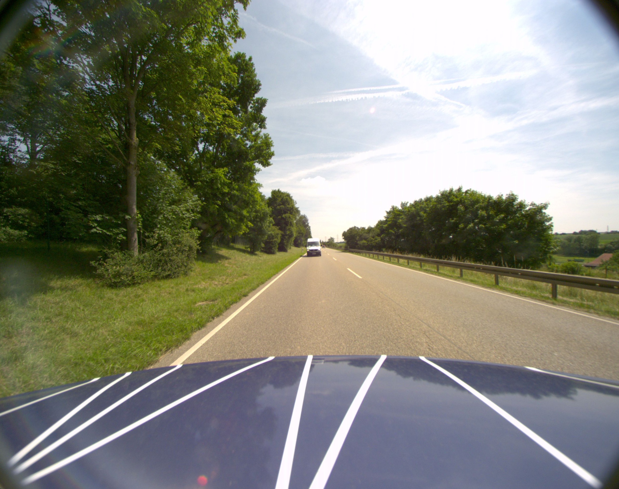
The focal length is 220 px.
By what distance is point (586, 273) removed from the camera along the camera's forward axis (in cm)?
3095

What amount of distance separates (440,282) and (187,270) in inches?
489

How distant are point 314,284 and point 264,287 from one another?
2092mm

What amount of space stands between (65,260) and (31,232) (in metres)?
9.15

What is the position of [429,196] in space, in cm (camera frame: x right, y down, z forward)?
(1819, -775, 3337)

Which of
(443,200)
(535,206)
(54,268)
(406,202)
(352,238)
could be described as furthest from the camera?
(352,238)

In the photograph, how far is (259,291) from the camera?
8.26 metres

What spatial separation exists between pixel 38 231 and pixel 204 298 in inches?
637

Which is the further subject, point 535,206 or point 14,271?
point 535,206

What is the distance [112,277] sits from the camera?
25.4 ft

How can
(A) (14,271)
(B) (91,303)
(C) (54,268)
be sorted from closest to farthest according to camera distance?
(B) (91,303)
(A) (14,271)
(C) (54,268)

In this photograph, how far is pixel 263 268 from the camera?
653 inches

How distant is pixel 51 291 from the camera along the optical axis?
6772mm

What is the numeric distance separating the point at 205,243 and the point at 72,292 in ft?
37.5

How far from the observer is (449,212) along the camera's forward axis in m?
26.4

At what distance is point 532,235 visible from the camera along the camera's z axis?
19.2 metres

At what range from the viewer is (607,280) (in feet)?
89.2

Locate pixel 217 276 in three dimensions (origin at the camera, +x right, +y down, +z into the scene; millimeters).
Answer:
(-5425, 1729, 12636)

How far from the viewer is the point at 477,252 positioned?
22323 mm

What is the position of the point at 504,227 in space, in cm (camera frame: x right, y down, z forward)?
(1700, -168, 1907)

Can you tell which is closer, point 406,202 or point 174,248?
point 174,248

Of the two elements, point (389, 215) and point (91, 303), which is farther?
point (389, 215)

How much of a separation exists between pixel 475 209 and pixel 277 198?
1445 inches
